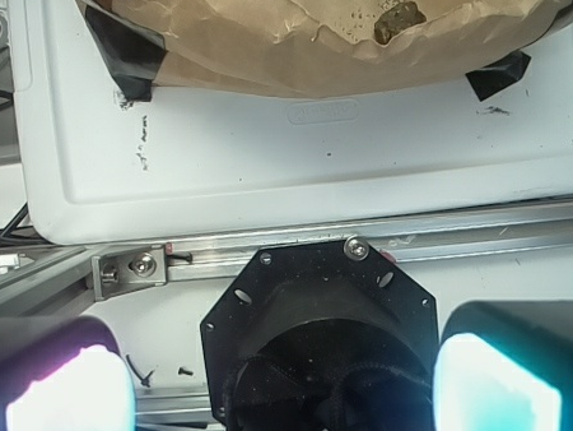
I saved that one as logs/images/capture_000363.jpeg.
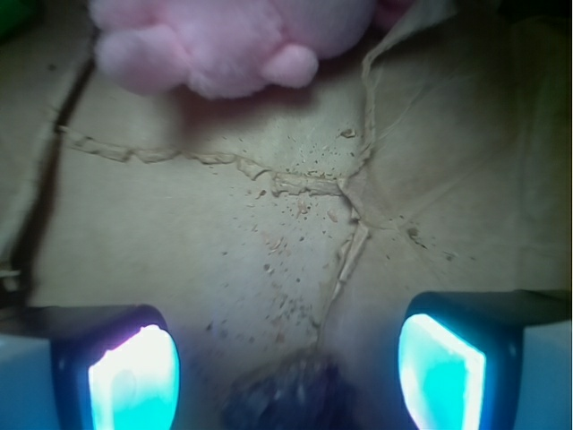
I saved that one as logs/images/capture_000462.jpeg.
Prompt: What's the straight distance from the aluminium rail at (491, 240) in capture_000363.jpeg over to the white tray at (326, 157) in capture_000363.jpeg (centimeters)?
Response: 12.4

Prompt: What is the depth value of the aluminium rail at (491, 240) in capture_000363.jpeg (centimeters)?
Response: 28.4

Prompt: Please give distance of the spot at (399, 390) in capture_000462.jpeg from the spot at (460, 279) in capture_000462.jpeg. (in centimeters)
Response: 4.0

